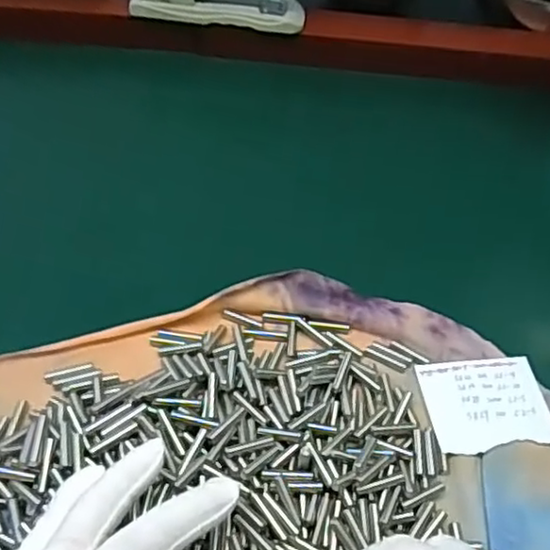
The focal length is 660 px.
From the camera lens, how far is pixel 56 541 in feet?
0.747

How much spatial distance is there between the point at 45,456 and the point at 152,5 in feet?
1.157

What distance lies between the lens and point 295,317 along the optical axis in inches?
13.66

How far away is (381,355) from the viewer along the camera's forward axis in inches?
13.31

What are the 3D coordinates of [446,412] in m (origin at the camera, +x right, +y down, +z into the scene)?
(0.084, 0.067, 0.314)

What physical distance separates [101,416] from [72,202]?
1.666 ft

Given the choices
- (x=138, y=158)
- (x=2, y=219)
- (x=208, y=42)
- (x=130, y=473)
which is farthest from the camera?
(x=138, y=158)

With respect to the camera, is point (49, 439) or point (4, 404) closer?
point (49, 439)

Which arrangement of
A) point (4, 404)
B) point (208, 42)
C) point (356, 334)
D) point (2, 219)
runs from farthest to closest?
point (2, 219) > point (208, 42) > point (356, 334) > point (4, 404)

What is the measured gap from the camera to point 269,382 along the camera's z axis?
0.318m

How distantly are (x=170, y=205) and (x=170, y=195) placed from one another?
0.011m

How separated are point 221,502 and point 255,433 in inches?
2.20

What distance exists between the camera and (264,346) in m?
0.338

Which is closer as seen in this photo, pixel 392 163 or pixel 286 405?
pixel 286 405

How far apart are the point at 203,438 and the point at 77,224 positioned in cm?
52.7

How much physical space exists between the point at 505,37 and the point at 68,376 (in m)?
0.431

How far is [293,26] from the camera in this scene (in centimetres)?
49.4

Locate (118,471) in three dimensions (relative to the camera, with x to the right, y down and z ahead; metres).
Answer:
(-0.060, 0.076, 0.250)

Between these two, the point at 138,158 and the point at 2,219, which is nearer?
the point at 2,219

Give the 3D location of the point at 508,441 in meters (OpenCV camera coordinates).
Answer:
(0.111, 0.079, 0.304)

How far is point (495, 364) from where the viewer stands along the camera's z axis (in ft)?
1.097

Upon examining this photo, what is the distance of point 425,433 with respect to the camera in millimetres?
305

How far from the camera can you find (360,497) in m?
0.276
